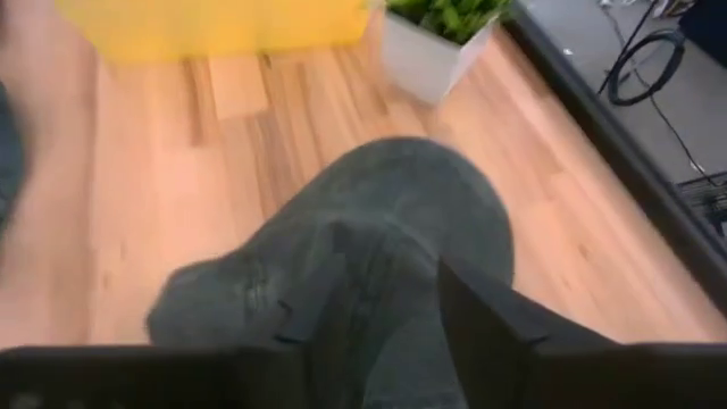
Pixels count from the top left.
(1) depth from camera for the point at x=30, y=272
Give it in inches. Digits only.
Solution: 8.9
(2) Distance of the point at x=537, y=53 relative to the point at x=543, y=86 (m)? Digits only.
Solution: 0.032
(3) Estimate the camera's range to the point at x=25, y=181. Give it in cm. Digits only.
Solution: 25.7
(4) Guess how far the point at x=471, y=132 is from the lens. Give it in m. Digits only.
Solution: 0.300
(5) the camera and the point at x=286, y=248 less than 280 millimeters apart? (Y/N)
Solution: Y
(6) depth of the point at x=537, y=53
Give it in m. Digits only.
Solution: 0.335
